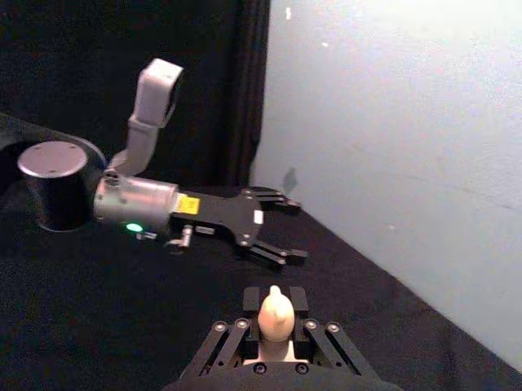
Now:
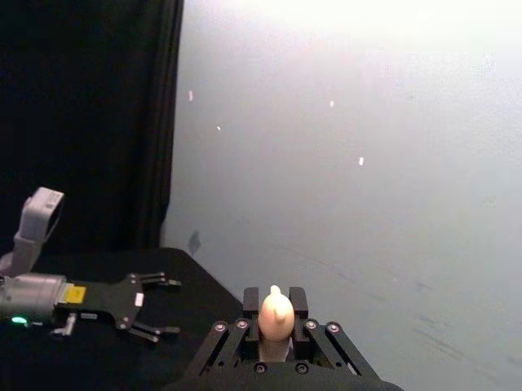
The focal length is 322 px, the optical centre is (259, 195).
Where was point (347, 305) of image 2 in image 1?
[513, 246]
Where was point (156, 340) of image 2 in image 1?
[282, 262]
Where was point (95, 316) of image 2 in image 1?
[212, 231]
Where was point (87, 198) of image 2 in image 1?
[180, 133]
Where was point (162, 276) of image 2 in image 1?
[279, 195]
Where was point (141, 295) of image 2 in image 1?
[260, 212]
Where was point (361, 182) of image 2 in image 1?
out of view
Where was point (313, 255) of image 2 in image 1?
[460, 184]
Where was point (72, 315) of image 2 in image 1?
[188, 227]
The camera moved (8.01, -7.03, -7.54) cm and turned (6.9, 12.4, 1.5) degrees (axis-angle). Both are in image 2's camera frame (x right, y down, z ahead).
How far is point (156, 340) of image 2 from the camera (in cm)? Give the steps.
In image 1: (282, 262)
Lens distortion: small
Without the rotation = (282, 262) rotated by (-6.9, -12.4, -1.5) degrees = (214, 305)
Parallax in x = 214 - 156 = 58 px
Pixels from centre = 214 - 259 = -45 px
Depth = (focal length * move right - pixels from centre * move ahead) / parallax = (322 * 8.01 - (-45) * (-7.54)) / 58 = (2579.22 - 339.3) / 58 = 2239.92 / 58 = 38.6 cm
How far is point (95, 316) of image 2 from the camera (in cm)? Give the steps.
In image 1: (212, 231)
Lens distortion: small
Without the rotation = (212, 231) rotated by (-6.9, -12.4, -1.5) degrees = (137, 277)
Parallax in x = 137 - 95 = 42 px
Pixels from centre = 137 - 259 = -122 px
Depth = (focal length * move right - pixels from centre * move ahead) / parallax = (322 * 8.01 - (-122) * (-7.54)) / 42 = (2579.22 - 919.88) / 42 = 1659.34 / 42 = 39.5 cm
